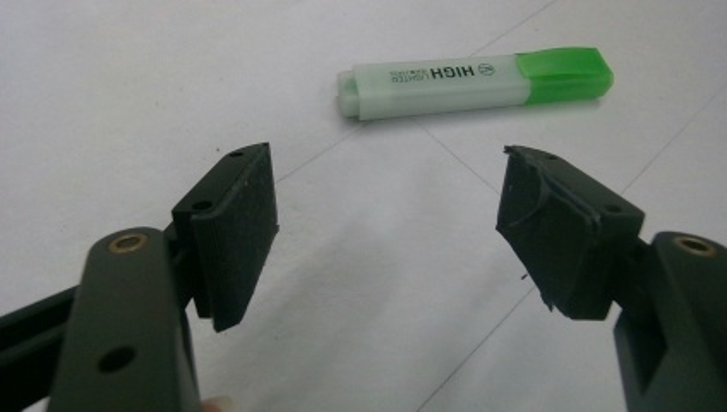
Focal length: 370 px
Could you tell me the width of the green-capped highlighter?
2.3 centimeters
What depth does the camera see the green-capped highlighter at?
16.2 centimeters
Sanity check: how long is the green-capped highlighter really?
12.1 centimeters
